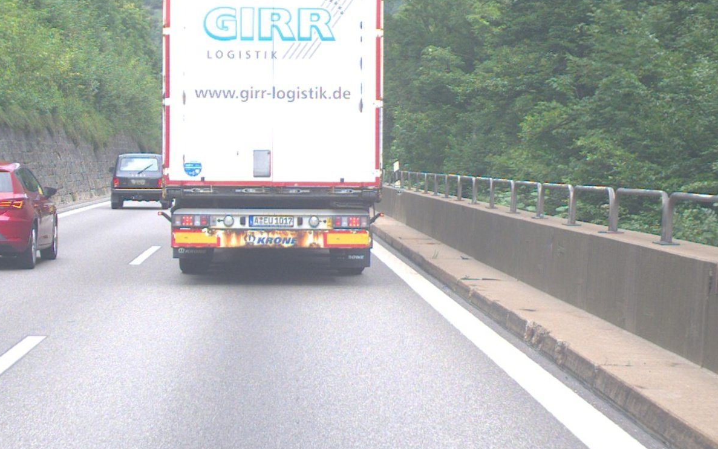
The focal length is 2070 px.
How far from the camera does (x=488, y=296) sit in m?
22.2

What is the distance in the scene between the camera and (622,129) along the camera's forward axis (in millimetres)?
46629

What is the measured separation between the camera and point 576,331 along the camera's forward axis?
1631 centimetres

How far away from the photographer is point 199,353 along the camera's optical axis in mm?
15766

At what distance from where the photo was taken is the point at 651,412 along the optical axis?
38.6ft

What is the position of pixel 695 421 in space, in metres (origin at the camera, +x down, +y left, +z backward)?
(1.02, -1.74, -10.84)

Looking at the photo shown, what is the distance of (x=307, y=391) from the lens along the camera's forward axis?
13.2 m

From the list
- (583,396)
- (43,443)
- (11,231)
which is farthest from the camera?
(11,231)

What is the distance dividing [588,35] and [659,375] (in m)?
39.7

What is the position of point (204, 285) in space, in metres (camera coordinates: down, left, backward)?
(0.69, 1.78, -23.90)

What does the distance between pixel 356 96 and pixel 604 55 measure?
28.6 meters

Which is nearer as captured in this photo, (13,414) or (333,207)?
(13,414)

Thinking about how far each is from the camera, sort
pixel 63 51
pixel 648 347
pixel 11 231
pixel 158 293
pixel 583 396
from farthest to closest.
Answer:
pixel 63 51
pixel 11 231
pixel 158 293
pixel 648 347
pixel 583 396

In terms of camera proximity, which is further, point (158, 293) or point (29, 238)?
point (29, 238)

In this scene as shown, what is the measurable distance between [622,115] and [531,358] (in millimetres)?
34247

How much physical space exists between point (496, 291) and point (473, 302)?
272 mm

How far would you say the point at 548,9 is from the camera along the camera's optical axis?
174ft

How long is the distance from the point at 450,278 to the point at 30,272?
5238mm

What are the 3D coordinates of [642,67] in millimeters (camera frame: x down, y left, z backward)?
(-3526, -6413, -47017)

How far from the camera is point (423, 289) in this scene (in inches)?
930

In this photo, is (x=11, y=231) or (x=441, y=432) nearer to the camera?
(x=441, y=432)

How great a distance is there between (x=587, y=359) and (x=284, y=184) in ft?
29.9

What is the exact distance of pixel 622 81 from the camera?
49.1m
